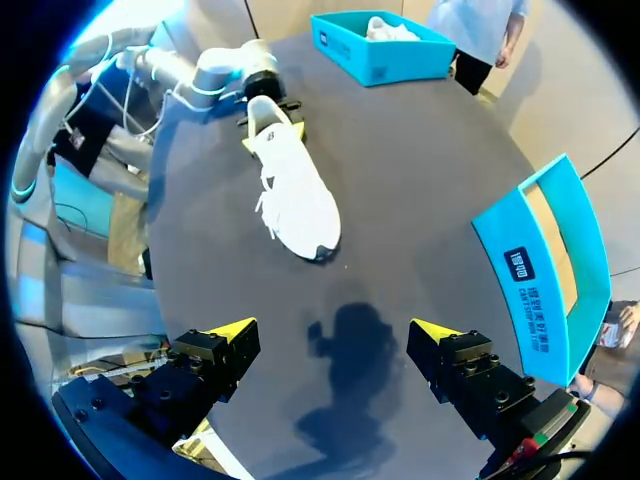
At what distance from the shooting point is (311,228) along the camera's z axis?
0.278m

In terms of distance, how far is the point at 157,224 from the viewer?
0.370 metres

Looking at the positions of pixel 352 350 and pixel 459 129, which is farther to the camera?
pixel 459 129

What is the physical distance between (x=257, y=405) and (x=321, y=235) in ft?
1.052

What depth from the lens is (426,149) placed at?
36.6 cm

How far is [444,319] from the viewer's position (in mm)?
294

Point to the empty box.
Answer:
(545,269)

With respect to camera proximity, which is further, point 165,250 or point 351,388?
point 165,250

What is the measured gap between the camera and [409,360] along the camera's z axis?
0.931 feet

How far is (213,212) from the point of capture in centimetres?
36.3

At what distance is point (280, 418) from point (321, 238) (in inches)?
12.72

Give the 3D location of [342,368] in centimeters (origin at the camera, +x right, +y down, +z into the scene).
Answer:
(1.3, 19.1, 28.8)

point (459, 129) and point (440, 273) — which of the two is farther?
point (459, 129)

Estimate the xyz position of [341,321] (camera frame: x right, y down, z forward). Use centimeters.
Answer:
(1.1, 11.5, 30.6)

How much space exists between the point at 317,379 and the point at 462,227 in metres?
0.357

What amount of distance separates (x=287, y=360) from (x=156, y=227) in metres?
0.424

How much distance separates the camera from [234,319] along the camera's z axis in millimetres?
315

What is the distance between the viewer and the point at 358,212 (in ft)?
1.126

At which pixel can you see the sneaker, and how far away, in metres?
[295, 190], 0.279 metres
